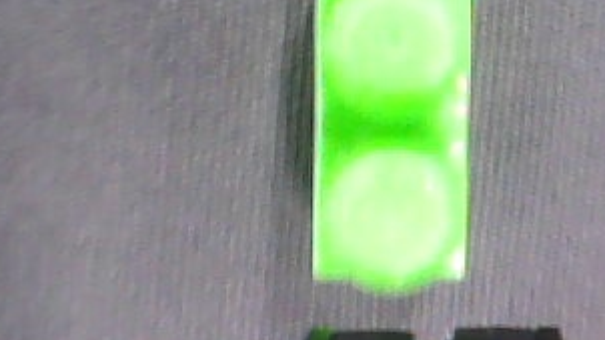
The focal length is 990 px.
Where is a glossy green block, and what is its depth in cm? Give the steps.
Pixel: (391, 19)
Opposite edges: (315, 125), (467, 127)
Apparent span = √((467 - 315)² + (127 - 125)²) = 152 px
Actual span ≈ 3.0 cm
Distance = focal length · actual span / apparent span = 990 · 3.0 / 152 = 19.5 cm
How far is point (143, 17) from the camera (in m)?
0.217
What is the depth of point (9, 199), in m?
0.220
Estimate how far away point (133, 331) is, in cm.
22.5
